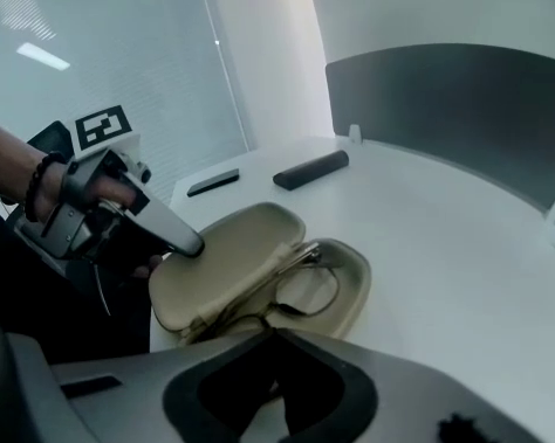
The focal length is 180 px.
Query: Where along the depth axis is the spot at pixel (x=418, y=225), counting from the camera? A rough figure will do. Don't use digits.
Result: Nineteen centimetres.
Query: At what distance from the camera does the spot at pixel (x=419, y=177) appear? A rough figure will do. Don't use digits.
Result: Twenty-eight centimetres.
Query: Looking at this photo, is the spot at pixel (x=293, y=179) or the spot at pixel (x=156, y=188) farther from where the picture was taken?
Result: The spot at pixel (x=156, y=188).
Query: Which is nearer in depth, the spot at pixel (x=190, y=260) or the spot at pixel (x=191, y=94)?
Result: The spot at pixel (x=190, y=260).
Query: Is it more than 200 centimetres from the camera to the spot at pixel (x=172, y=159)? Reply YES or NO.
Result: NO.
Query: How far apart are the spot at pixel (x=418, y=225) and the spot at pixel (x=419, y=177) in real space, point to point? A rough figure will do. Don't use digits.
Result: Fifteen centimetres.
